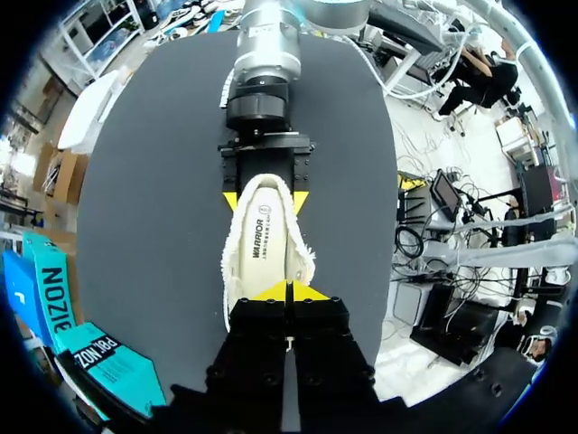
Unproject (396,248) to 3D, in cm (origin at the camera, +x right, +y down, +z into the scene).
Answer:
(60.3, 20.4, 96.7)

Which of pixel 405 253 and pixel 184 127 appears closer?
pixel 184 127

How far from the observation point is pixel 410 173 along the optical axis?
118.9cm

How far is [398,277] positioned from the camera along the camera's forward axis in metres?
0.956

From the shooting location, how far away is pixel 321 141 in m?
0.302

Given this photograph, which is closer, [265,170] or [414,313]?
[265,170]

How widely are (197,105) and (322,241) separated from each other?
0.337 m

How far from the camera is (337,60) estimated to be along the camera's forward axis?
13.46 inches

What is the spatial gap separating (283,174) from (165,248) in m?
0.223

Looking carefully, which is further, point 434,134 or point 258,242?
point 434,134

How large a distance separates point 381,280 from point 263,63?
36.7cm

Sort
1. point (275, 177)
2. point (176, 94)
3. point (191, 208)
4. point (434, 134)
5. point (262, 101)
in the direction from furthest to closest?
point (434, 134), point (176, 94), point (191, 208), point (275, 177), point (262, 101)

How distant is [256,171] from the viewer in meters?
0.284

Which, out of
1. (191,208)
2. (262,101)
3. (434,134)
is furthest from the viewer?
(434,134)

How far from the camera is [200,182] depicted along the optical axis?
0.274 m

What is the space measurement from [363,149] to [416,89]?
1520 millimetres

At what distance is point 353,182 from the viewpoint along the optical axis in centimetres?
29.7

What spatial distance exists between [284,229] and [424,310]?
99.4 cm

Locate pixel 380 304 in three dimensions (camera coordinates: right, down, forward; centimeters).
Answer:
(15.4, 15.7, 27.4)

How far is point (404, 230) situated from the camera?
3.211ft

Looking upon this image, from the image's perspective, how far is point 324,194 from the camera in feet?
0.948

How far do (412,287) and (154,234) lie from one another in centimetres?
111.0

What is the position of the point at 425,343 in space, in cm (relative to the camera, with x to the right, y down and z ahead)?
(90.4, 87.5, 80.8)
